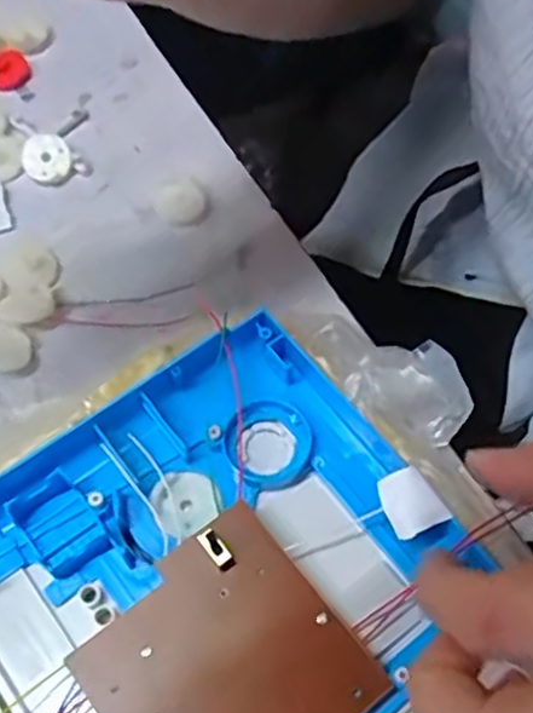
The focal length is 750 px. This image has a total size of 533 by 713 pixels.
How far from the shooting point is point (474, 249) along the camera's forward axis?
37.6 cm

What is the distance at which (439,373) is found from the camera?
26.6cm

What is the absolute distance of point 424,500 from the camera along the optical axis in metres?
0.234

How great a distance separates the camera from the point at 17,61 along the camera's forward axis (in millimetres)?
401

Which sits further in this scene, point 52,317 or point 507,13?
point 52,317

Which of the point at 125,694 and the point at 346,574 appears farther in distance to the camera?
the point at 346,574

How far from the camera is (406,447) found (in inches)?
10.20

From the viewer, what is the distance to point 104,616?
0.769ft

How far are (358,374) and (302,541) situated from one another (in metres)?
0.062

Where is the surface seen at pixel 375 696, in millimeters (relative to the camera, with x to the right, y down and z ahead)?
(32, 100, 213)

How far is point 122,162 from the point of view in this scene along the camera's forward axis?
369 mm

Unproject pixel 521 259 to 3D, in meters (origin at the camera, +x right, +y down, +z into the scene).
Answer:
(0.099, -0.037, 0.292)

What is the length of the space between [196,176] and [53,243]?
0.239 ft

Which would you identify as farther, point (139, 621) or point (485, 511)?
point (485, 511)

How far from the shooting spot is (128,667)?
219 millimetres

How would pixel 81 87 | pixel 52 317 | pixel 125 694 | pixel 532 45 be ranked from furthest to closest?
pixel 81 87 > pixel 52 317 > pixel 532 45 > pixel 125 694

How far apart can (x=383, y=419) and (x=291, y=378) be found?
0.118ft

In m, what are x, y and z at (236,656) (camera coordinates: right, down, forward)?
(-0.009, 0.091, 0.220)

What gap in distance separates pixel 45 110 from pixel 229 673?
29.2cm

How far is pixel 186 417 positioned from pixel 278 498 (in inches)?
1.71

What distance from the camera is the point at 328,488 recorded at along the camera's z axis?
0.844 ft

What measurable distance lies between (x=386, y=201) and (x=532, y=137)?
197mm

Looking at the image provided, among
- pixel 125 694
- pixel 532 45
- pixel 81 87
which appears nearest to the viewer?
pixel 125 694
